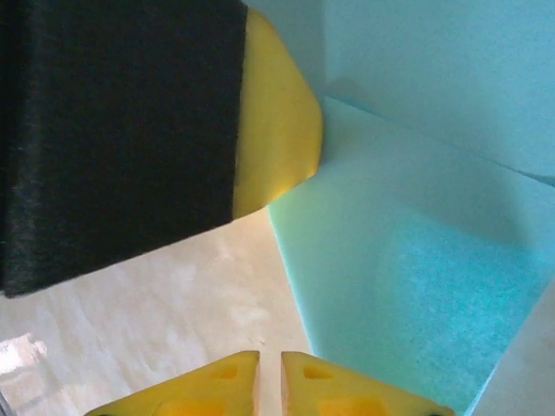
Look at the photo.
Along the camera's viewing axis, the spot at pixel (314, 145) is 100 mm out.
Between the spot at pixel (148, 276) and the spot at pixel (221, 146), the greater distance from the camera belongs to the spot at pixel (148, 276).
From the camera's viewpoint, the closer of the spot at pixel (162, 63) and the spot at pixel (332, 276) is the spot at pixel (162, 63).
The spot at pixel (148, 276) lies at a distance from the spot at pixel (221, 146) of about 100 mm.
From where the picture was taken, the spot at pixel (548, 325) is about 80 mm away.
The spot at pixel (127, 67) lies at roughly 60 mm from the camera.
